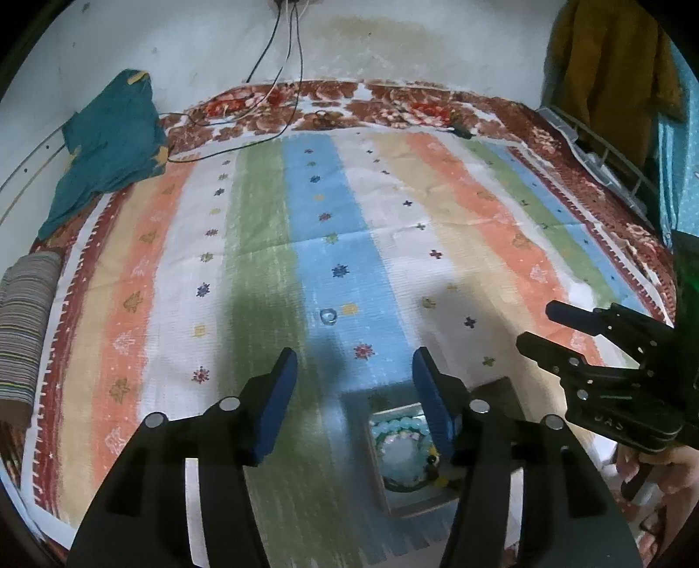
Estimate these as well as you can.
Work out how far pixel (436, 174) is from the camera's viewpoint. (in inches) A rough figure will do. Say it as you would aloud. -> Twenty-one inches
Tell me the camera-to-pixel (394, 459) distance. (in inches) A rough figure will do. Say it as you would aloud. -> Nine inches
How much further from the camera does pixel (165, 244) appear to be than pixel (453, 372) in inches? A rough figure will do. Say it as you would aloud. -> Three inches
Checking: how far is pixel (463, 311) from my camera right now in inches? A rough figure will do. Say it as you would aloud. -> Thirteen inches
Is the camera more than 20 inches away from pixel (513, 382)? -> Nope
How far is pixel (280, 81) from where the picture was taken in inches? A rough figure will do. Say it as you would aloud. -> Twenty-eight inches
